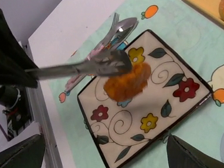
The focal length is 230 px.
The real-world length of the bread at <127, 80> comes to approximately 73 mm.
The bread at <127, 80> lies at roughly 333 mm from the camera.
